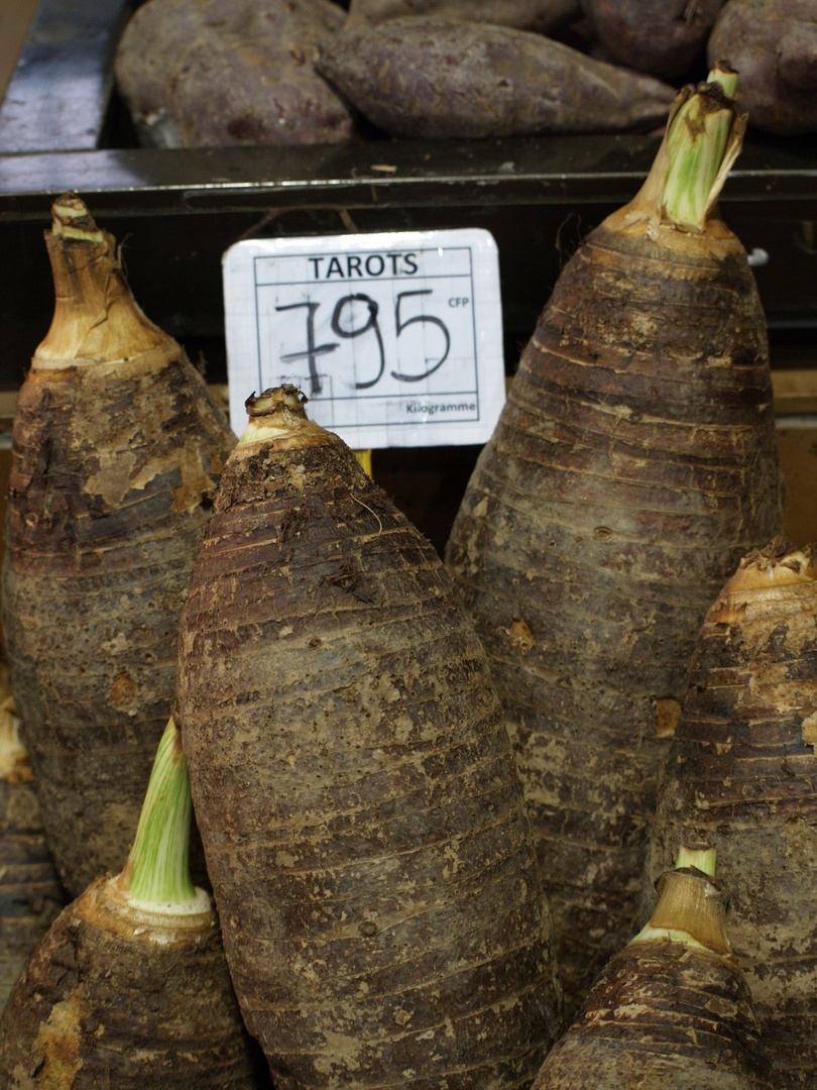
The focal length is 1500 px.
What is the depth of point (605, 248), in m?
0.506
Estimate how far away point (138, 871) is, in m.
0.469
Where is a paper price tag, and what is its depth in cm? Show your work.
Position in the image: (371, 332)
Edges: (226, 307), (502, 356)
Size in the image = sqrt((502 - 226)^2 + (356 - 307)^2) = 280 px
Real size: about 10.7 cm
Depth = focal length * real size / size in the image = 1500 * 10.7 / 280 = 57.3 cm
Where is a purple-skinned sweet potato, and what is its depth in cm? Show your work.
Position in the image: (484, 82)
Edges: (317, 63), (670, 101)
Size in the image = sqrt((670 - 317)^2 + (101 - 63)^2) = 355 px
Real size: about 15.5 cm
Depth = focal length * real size / size in the image = 1500 * 15.5 / 355 = 65.5 cm
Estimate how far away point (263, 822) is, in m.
0.431
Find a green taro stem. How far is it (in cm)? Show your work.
Position in the image: (164, 831)
Edges: (158, 902), (171, 716)
Size in the image = sqrt((171 - 158)^2 + (902 - 716)^2) = 186 px
Real size: about 5.8 cm
Depth = focal length * real size / size in the image = 1500 * 5.8 / 186 = 46.8 cm
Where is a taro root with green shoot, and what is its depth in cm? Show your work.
Position in the image: (622, 518)
Edges: (570, 1002), (713, 73)
Size in the image = sqrt((713 - 570)^2 + (1002 - 73)^2) = 940 px
Real size: about 30.9 cm
Depth = focal length * real size / size in the image = 1500 * 30.9 / 940 = 49.3 cm
